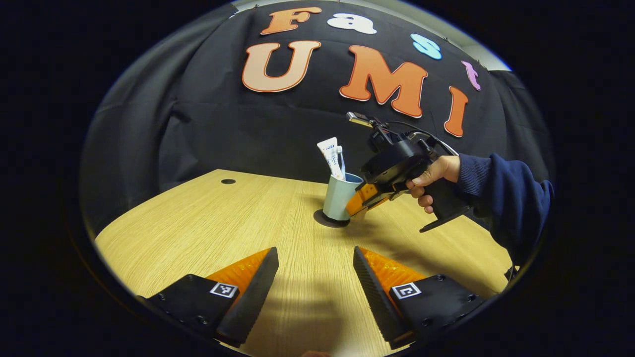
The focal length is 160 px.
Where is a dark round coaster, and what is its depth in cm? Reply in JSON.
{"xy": [322, 221], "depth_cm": 37.8}
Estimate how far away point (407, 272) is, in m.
0.084
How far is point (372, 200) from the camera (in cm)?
26.0
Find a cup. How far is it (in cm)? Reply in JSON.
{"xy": [338, 199], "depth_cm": 34.8}
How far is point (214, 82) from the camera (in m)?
0.457
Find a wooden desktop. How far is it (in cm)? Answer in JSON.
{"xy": [199, 222], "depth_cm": 25.7}
